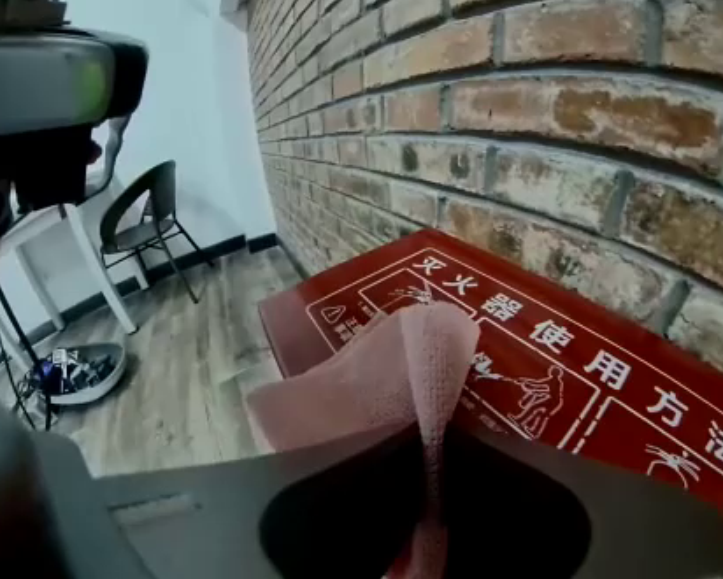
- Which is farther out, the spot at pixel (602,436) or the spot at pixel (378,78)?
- the spot at pixel (378,78)
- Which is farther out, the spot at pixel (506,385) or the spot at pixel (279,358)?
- the spot at pixel (279,358)
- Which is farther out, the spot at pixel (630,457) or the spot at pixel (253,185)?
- the spot at pixel (253,185)
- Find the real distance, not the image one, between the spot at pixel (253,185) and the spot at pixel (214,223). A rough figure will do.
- 352 mm
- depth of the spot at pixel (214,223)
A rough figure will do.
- 1673 mm
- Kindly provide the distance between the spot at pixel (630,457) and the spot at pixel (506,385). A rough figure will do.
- 69 mm
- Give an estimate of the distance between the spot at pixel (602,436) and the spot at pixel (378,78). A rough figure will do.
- 433 mm
